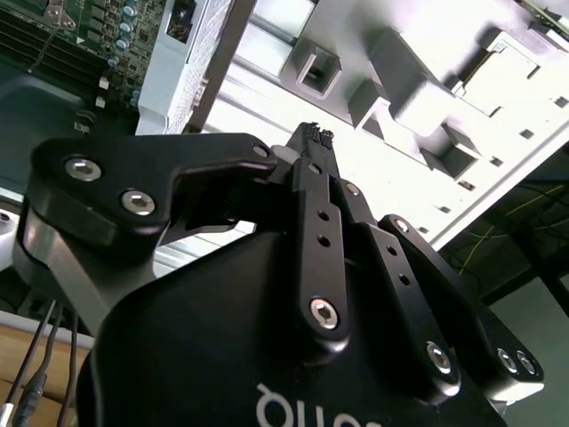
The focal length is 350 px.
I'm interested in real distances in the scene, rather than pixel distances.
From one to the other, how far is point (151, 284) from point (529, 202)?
1693mm

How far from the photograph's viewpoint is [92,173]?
7.4 centimetres

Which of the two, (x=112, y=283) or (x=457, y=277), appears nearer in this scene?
(x=112, y=283)

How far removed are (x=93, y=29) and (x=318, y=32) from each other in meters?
0.194

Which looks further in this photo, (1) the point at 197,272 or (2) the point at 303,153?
(2) the point at 303,153

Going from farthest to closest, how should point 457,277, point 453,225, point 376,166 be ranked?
point 453,225 > point 376,166 > point 457,277

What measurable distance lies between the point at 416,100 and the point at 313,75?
0.462 feet

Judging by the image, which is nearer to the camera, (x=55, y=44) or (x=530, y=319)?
(x=55, y=44)

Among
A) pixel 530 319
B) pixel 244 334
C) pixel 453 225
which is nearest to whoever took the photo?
pixel 244 334

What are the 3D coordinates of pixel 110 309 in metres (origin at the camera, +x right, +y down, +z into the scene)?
(-0.032, 0.018, 0.065)

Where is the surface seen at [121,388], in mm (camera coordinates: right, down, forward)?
(-23, 25, 50)

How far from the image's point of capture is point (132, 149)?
8.7cm

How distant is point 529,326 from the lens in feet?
5.320

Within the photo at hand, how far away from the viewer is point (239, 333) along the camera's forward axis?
2.60 inches

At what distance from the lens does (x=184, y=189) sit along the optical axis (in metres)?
0.095

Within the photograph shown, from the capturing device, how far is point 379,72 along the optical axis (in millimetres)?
284

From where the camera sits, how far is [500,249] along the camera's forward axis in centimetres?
159.2

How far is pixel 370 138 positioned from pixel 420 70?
167mm

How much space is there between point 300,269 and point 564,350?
1881 millimetres

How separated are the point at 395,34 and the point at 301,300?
29.1cm

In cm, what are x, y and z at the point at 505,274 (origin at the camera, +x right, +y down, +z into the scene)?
(108.5, 30.3, 169.9)

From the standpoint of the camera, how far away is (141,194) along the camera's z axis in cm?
7.6

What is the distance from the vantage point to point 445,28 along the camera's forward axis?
0.992ft
